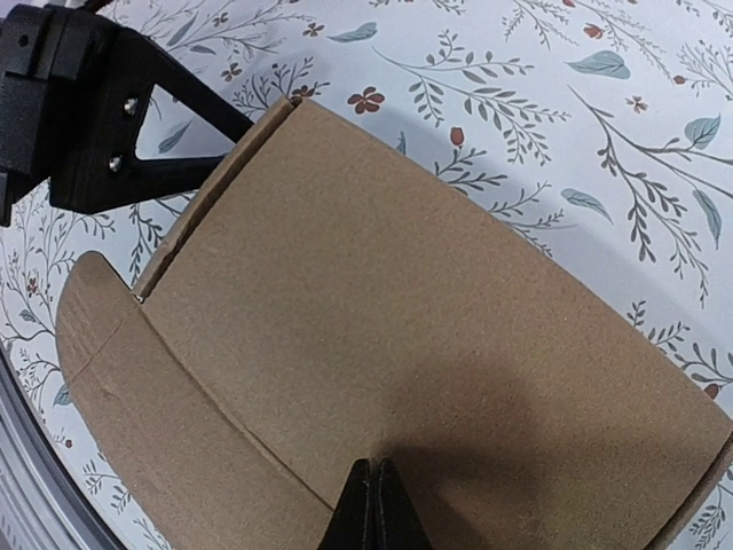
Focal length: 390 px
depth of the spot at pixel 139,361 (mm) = 113
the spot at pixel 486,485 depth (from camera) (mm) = 88
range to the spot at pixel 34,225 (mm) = 232
